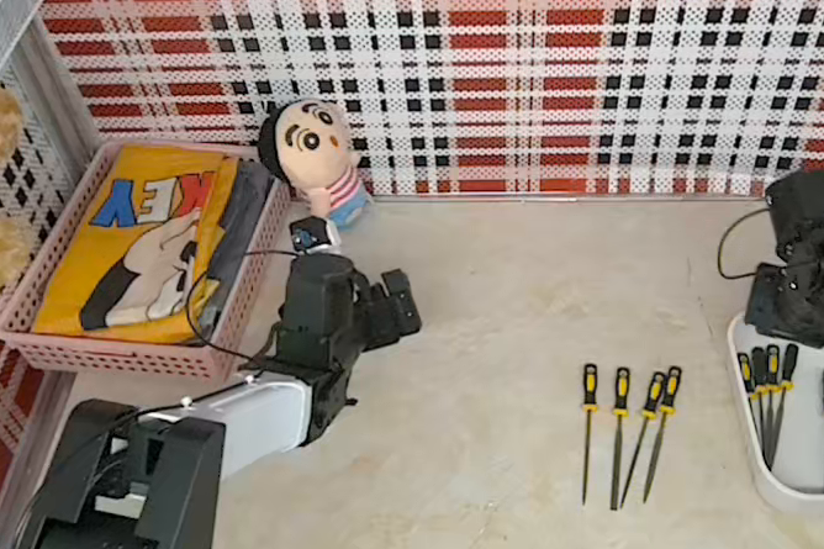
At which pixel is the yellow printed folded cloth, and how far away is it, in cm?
(141, 258), 108.7 cm
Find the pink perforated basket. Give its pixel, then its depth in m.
(146, 357), 1.021 m
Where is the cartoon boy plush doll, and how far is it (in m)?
(306, 140), 1.106 m
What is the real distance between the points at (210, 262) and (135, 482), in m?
0.545
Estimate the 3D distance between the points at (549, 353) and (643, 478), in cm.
20.1
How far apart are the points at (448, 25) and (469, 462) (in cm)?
51.5
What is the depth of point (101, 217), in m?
1.122
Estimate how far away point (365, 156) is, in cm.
124.1
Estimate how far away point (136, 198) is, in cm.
113.6
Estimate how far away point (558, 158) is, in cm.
125.7
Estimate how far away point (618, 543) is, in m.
0.929
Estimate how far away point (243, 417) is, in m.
0.623
